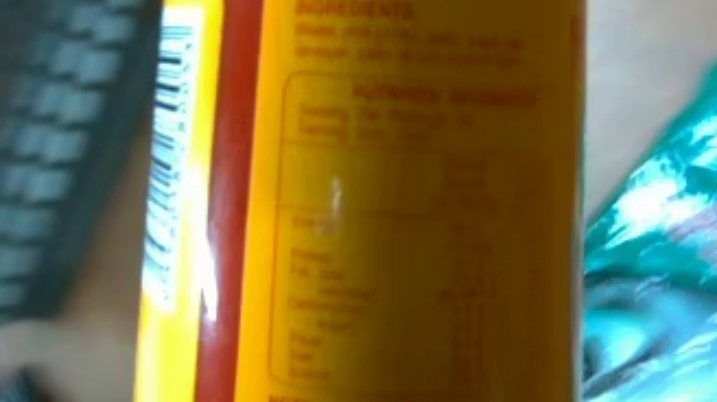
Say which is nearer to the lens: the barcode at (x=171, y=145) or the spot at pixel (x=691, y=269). the barcode at (x=171, y=145)
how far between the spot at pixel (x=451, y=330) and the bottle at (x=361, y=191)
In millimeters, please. about 15 mm
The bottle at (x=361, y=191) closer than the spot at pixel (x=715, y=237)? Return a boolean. true
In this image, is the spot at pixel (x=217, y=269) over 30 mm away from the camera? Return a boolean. true
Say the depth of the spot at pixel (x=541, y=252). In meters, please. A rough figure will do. about 0.07 m
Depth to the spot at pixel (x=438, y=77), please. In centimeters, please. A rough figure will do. about 6 cm
